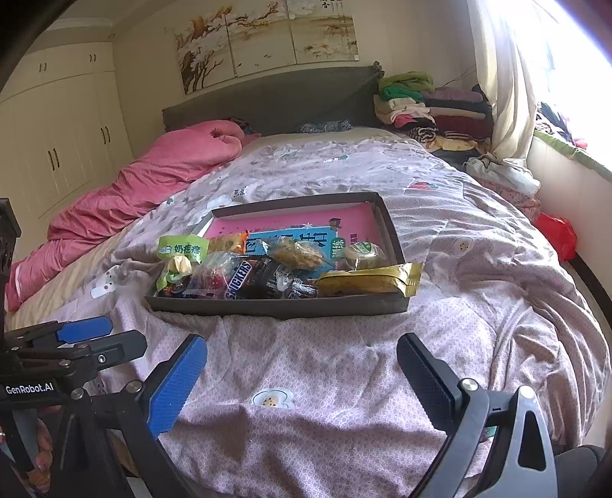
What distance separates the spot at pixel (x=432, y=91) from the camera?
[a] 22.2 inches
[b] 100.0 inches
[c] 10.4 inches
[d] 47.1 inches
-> [d]
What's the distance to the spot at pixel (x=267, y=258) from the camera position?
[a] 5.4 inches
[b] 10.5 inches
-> [b]
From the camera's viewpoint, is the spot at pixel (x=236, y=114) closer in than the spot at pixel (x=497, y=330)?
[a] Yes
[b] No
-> [b]
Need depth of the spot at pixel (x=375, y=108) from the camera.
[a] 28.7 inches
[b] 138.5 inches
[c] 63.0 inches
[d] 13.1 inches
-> [c]
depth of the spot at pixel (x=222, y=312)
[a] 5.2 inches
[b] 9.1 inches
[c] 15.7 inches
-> [b]
